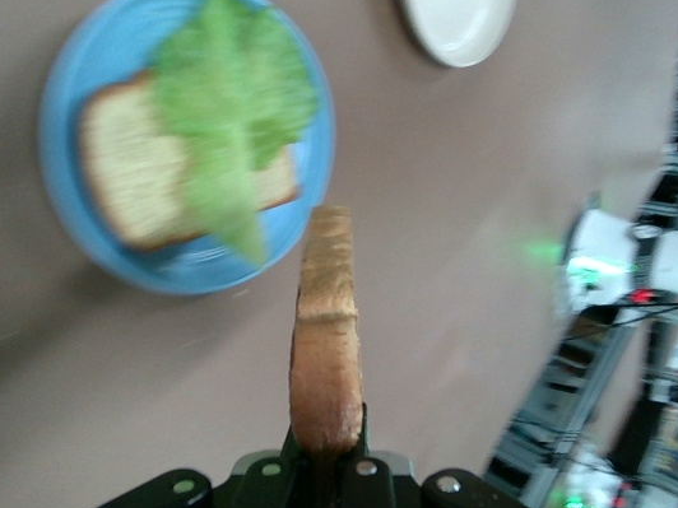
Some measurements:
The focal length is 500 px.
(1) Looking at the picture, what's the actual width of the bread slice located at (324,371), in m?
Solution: 0.016 meters
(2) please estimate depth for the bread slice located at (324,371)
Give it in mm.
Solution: 124 millimeters
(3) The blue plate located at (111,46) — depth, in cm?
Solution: 27.7 centimeters
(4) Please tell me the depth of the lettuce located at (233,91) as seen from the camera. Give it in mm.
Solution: 316 millimeters
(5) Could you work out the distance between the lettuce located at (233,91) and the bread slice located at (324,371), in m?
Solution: 0.243 meters
